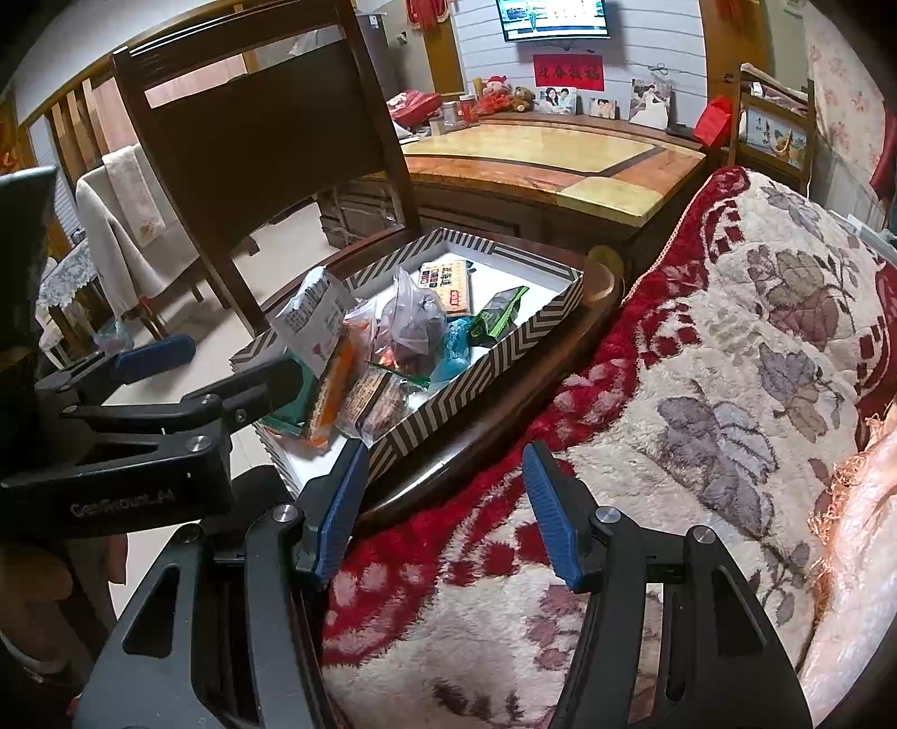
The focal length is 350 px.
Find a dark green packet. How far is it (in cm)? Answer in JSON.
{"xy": [493, 322], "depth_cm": 28.9}
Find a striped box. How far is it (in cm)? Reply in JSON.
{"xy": [371, 279], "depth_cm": 41.8}
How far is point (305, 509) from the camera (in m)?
0.08
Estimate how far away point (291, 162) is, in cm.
39.8
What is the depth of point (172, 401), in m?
1.00
